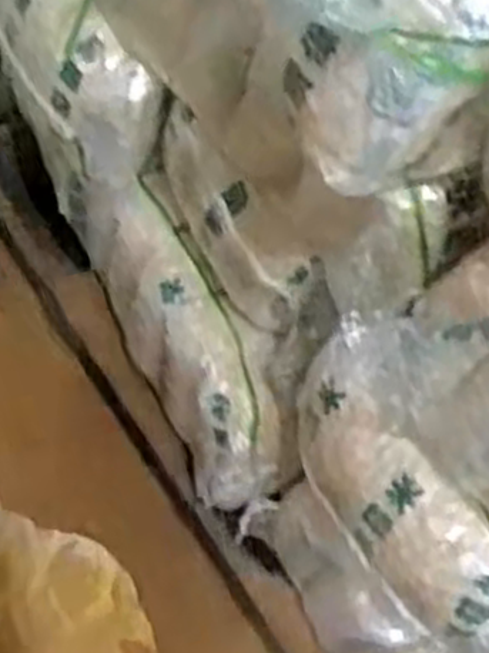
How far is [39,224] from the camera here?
1.438m

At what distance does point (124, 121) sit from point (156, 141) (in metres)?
0.039

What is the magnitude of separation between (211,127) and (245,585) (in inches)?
21.68

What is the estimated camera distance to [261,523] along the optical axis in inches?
46.07

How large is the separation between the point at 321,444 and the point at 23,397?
0.609 m

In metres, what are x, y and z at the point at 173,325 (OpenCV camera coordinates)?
(-0.078, -0.001, 1.154)

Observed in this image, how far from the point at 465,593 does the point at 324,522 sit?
26.1 centimetres

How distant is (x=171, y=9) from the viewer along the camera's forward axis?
95.4 cm

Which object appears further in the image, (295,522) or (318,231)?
(295,522)

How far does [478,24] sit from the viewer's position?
67.9 cm

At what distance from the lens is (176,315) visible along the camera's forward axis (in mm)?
1150

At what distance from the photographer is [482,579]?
0.880 meters

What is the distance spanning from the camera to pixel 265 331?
111.5 cm

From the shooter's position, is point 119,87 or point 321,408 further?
point 119,87

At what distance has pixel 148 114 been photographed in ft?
3.595

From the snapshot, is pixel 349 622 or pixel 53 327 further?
pixel 53 327

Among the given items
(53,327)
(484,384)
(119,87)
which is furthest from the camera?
(53,327)

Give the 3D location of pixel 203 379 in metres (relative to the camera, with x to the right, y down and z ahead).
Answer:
(-0.043, 0.056, 1.106)

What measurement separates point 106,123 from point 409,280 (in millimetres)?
380

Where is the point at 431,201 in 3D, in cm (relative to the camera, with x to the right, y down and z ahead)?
(14.1, -9.5, 83.6)

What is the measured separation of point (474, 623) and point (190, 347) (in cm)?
41.0

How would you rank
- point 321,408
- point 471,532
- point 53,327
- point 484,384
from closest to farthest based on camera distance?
point 484,384, point 471,532, point 321,408, point 53,327

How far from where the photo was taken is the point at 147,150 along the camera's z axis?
113.1 centimetres
